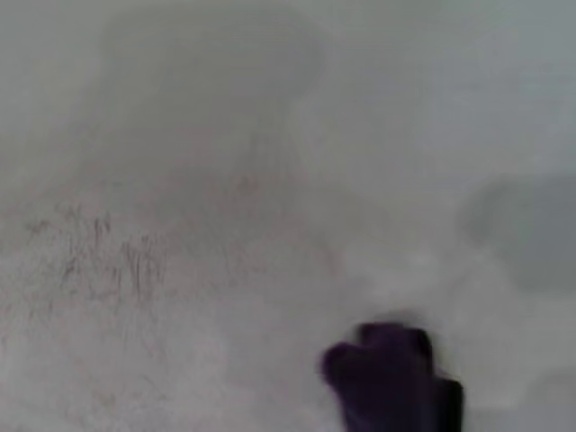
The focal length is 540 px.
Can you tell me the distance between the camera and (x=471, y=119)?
0.24 metres

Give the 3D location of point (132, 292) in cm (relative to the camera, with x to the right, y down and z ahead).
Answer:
(-7.0, 3.3, 23.7)

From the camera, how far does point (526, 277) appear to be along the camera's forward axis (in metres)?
0.23

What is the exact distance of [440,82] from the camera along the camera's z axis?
0.797 feet

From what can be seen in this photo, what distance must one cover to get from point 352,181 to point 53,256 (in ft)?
0.44

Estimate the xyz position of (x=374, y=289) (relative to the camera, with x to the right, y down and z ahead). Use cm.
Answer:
(3.4, 3.1, 23.3)

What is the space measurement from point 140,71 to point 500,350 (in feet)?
0.65

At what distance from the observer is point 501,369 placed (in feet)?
0.74

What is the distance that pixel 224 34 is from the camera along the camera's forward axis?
0.25 meters

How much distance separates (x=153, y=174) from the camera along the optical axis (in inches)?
9.59

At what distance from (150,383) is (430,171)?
150 millimetres

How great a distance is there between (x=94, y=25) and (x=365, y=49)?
4.95 inches

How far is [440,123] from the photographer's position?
0.24 meters

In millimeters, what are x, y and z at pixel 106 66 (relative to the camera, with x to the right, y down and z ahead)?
(-86, -69, 252)

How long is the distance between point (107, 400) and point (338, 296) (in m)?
0.11

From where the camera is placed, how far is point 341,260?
9.23 inches

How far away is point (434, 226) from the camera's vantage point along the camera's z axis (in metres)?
0.23

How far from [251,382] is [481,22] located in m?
0.19
